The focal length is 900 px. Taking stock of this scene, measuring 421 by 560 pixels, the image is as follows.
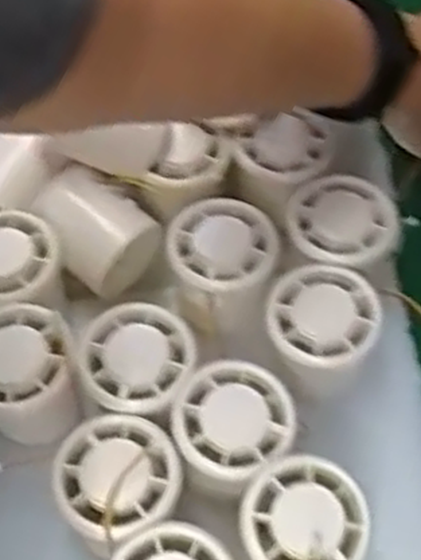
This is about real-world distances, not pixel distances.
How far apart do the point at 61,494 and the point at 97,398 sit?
0.156 feet

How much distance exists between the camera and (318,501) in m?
0.389

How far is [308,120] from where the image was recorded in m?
0.499

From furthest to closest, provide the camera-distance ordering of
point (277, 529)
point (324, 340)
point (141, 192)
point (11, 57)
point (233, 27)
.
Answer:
1. point (141, 192)
2. point (324, 340)
3. point (277, 529)
4. point (233, 27)
5. point (11, 57)

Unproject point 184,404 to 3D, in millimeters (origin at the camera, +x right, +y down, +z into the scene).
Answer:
(-12, 58, 416)

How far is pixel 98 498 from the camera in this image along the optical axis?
398mm

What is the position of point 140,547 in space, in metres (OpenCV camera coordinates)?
(-0.029, 0.113, 0.384)

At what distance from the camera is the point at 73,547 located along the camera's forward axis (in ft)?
1.419

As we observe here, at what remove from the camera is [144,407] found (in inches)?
16.52

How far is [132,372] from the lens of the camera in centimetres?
43.1

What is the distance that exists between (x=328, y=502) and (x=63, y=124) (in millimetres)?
197

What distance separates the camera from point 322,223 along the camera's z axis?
467 millimetres

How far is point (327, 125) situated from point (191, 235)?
0.348 ft

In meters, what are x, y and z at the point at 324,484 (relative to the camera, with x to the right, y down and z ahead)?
(0.051, 0.090, 0.399)

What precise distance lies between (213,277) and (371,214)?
0.298ft

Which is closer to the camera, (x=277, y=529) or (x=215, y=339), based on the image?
(x=277, y=529)

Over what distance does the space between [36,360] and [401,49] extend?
0.732 ft

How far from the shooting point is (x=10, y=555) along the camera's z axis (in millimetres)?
430

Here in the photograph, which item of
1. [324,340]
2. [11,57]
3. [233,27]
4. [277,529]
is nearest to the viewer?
[11,57]

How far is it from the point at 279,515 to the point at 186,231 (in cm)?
15.5

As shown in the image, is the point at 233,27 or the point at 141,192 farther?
the point at 141,192

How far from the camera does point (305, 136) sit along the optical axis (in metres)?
0.497
